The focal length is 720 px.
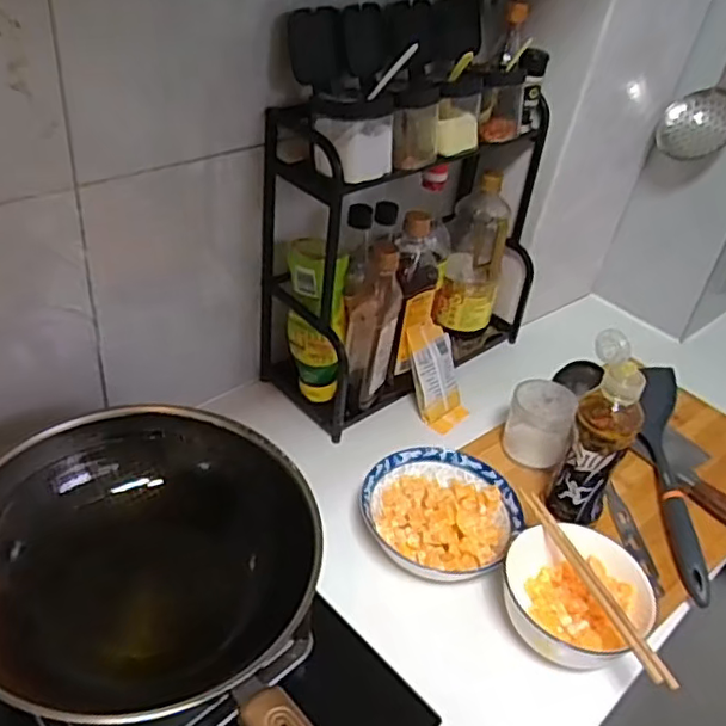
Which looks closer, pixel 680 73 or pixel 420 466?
pixel 420 466

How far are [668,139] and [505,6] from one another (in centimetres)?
31.2

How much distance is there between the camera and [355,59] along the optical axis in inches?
31.61

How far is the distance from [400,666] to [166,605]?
24.2 centimetres

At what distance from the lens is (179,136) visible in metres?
0.736

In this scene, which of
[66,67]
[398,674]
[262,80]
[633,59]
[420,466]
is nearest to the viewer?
[66,67]

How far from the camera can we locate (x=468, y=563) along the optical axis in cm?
77.7

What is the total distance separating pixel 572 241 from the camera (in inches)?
47.32

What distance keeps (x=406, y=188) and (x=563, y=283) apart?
380 millimetres

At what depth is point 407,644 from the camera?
2.427 ft

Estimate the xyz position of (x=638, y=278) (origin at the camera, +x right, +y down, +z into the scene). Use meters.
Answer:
(0.468, -0.143, 1.223)

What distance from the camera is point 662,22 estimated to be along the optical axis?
965 millimetres

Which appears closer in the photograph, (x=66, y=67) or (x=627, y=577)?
(x=66, y=67)

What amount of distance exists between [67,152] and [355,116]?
283mm

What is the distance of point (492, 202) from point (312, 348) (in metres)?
0.343

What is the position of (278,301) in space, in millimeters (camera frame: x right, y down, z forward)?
(-109, -80, 930)

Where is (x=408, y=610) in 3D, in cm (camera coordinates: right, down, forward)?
(4.9, 26.2, 76.1)

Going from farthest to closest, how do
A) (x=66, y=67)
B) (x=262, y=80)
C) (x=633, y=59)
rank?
(x=633, y=59) → (x=262, y=80) → (x=66, y=67)

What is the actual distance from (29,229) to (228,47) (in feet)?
0.883

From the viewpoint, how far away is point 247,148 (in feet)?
2.652

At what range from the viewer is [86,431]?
0.698m

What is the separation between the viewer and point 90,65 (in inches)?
25.09

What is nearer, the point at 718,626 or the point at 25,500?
the point at 25,500
